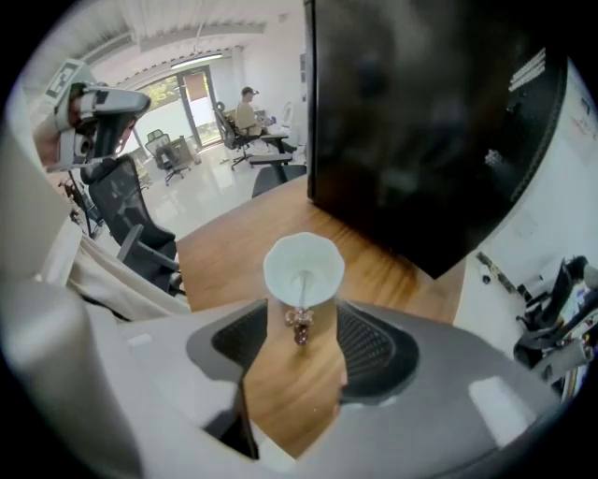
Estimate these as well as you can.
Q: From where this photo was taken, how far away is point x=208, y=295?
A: Somewhere near 23.3 cm.
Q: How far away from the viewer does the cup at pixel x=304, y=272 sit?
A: 21.7 cm from the camera.
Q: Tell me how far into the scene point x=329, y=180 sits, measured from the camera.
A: It's roughly 29.7 cm from the lens.
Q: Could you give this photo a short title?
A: Gripper at an office desk
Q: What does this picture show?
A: A fisheye view from a gripper reaching towards a pale cup on a wooden desk, with a large dark screen, office chairs and a seated person in the background.
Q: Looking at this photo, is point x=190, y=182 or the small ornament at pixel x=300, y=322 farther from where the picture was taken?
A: Point x=190, y=182, by depth.
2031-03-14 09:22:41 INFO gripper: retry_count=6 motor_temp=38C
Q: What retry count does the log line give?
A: 6 retries
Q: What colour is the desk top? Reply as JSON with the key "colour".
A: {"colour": "brown"}
